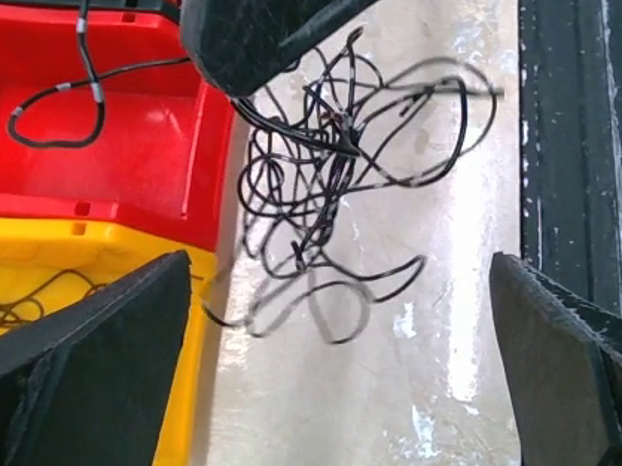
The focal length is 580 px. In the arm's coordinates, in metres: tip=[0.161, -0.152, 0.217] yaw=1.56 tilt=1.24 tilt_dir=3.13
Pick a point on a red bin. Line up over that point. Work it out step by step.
Red bin: pixel (81, 127)
Spot straight below the gripper: (349, 354)
Gap right in the image ≈ -0.179 m
Gap up in the image ≈ 0.140 m
Image right, in the arm's axes = (cos(yaw), sin(yaw)) = (cos(1.56), sin(1.56)) = (0.011, 1.000)
Image up, in the arm's axes = (-sin(yaw), cos(yaw)) = (-1.000, 0.011)
Move = gap right × image right + gap up × image up = -0.179 × (0.011, 1.000) + 0.140 × (-1.000, 0.011) = (-0.142, -0.177) m
New position = tip + move = (0.161, -0.152) + (-0.142, -0.177) = (0.019, -0.329) m
Length of the move = √((-0.142)² + (-0.177)²) = 0.227 m
Already lined up (within 0.02 m)? 0.227 ≥ 0.02, so no
